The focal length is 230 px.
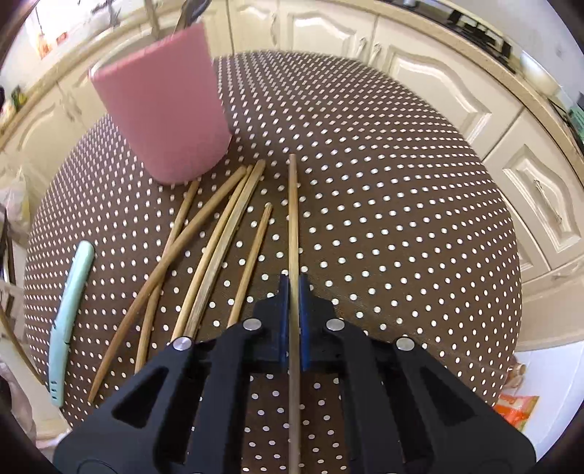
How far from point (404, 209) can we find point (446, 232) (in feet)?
0.113

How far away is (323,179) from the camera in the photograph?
13.8 centimetres

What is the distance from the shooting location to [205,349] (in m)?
0.067

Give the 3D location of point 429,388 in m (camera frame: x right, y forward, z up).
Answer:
(0.042, 0.046, -0.050)

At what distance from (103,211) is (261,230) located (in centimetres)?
12.9

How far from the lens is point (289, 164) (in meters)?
0.143

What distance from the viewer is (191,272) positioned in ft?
0.371

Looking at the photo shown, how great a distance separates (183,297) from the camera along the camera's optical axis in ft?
0.351

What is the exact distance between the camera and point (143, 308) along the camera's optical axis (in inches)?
4.02

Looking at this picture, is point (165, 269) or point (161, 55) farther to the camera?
point (165, 269)

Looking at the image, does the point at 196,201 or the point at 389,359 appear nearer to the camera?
the point at 389,359

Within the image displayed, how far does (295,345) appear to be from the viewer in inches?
3.85

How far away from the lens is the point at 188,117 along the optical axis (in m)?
0.105

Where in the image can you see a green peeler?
(69,306)

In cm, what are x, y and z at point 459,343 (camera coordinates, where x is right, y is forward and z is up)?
(10.0, 9.3, -7.0)

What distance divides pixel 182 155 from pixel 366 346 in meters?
0.135

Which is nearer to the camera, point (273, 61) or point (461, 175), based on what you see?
point (461, 175)

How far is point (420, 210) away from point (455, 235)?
3.2cm
